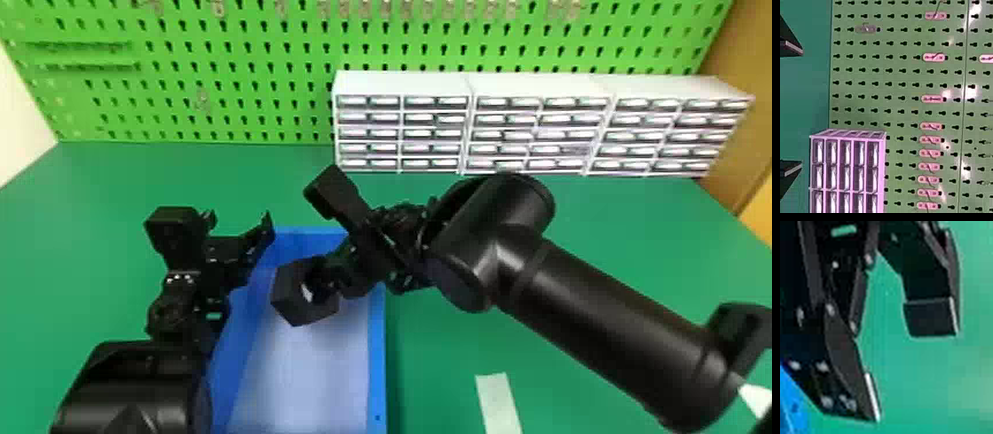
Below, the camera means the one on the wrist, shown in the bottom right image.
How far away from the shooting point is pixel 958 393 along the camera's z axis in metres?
0.76

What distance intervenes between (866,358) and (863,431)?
0.287 feet

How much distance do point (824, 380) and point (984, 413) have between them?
74.3cm

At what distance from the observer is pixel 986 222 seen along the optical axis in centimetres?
84.3

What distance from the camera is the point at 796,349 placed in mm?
149

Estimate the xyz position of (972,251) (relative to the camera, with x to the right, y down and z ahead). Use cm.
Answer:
(13.9, -13.0, 79.0)

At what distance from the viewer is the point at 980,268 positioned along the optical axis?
2.692ft

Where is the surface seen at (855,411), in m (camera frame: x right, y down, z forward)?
(-0.012, 0.032, 0.166)

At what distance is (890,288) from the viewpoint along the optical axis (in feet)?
1.85

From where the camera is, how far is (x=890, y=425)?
574mm

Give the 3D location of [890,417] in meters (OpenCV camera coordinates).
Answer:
(0.003, 0.118, 0.573)

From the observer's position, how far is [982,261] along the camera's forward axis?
2.729ft

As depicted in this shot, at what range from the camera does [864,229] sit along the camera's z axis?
5.98 inches

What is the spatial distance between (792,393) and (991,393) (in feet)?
2.21

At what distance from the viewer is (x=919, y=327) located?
24.6cm
